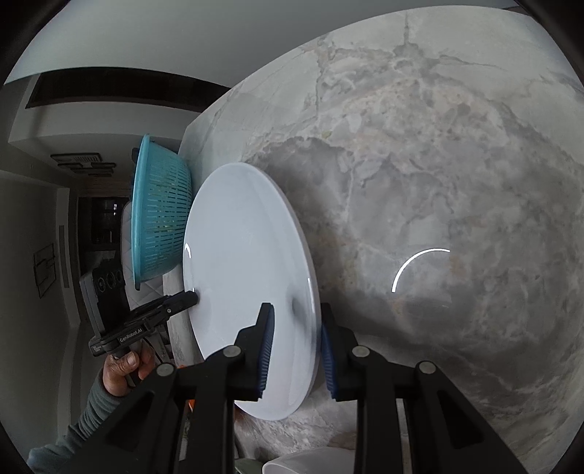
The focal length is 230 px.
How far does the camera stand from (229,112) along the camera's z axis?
22.2 centimetres

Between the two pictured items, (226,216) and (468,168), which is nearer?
(468,168)

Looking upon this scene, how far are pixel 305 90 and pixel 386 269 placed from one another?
13.4 cm

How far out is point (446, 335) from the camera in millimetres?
75

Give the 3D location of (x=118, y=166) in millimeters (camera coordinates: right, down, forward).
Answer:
(-2242, -1087, 2061)

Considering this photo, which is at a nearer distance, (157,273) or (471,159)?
(471,159)

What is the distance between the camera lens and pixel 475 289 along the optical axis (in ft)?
0.22

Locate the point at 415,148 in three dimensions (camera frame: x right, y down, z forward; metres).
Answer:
(0.056, -0.047, 0.084)

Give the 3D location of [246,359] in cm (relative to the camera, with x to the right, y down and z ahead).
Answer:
(-1.7, 4.0, 7.6)

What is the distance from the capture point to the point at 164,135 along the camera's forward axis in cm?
135.4

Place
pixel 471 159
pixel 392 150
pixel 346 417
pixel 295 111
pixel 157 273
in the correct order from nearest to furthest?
pixel 471 159 → pixel 392 150 → pixel 346 417 → pixel 295 111 → pixel 157 273

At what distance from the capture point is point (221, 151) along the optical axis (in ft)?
0.76

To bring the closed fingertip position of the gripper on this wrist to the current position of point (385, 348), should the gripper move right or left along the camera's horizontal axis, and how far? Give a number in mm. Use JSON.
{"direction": "right", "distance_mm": 45}

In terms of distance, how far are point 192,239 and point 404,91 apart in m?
0.23

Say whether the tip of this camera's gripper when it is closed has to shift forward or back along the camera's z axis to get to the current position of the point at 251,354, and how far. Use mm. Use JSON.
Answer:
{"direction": "back", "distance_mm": 51}

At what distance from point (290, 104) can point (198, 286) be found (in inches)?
8.38

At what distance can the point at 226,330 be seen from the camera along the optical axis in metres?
0.20

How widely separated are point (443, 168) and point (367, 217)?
0.04 meters

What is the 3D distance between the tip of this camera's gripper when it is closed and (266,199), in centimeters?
7.0

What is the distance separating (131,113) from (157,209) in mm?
1708

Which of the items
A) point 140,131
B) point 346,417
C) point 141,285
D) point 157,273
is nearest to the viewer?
point 346,417

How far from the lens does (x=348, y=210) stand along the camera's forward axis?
0.11 meters

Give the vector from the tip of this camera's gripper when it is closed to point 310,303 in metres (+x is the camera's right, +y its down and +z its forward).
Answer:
(0.007, -0.012, -0.026)

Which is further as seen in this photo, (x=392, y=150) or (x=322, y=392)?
(x=322, y=392)

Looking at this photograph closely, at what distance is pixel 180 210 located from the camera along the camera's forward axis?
26.7 centimetres

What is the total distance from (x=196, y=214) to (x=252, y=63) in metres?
0.77

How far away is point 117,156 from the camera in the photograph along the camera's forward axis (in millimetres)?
1682
